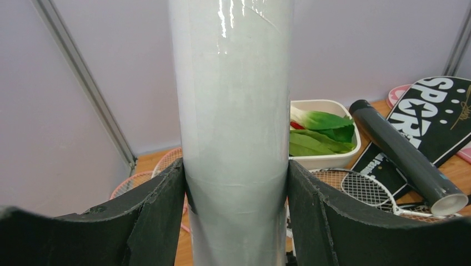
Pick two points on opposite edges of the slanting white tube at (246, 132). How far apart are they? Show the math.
Real size ≈ 5.3 cm
Opposite edges: (181, 132), (288, 132)
Size in pixels = 288 - 181 = 107 px
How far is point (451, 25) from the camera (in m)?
0.783
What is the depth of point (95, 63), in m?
0.650
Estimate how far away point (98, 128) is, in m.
0.689
